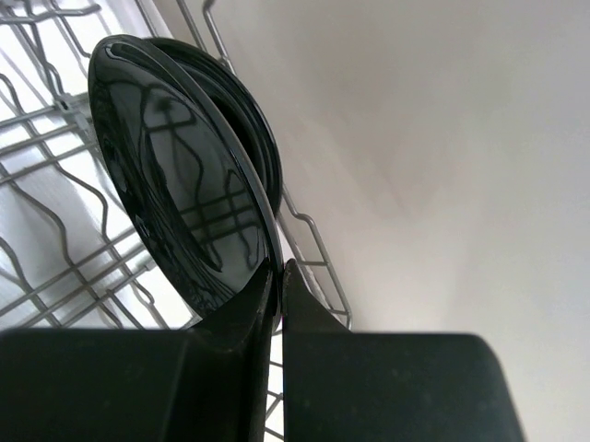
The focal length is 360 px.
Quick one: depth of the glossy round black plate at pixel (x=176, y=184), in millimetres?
171 millimetres.

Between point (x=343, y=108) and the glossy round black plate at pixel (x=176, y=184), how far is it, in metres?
0.165 metres.

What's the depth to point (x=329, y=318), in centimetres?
8.7 centimetres.

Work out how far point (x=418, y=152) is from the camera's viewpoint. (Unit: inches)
10.8 inches.

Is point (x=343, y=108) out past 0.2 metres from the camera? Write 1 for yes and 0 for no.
1

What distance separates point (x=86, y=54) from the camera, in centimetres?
26.4 centimetres.

